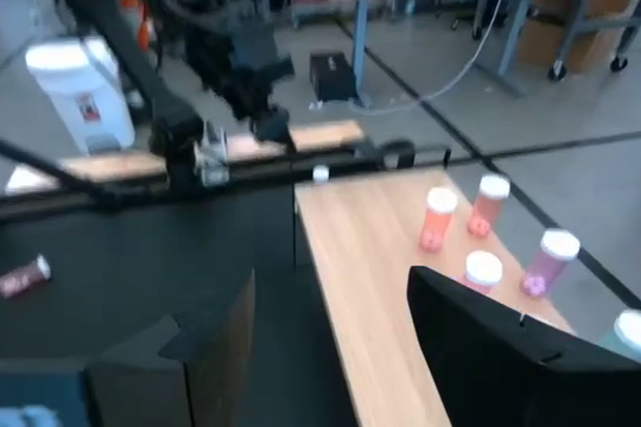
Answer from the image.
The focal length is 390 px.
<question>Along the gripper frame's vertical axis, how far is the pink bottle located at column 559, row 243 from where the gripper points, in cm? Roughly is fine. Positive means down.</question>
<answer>8</answer>
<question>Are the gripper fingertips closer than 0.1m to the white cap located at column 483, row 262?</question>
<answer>No</answer>
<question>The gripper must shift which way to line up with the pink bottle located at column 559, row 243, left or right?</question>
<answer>right</answer>
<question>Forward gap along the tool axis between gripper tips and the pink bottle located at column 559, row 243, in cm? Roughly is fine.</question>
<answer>19</answer>
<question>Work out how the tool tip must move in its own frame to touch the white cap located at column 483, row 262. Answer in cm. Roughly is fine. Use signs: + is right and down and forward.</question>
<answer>[14, 8, 17]</answer>
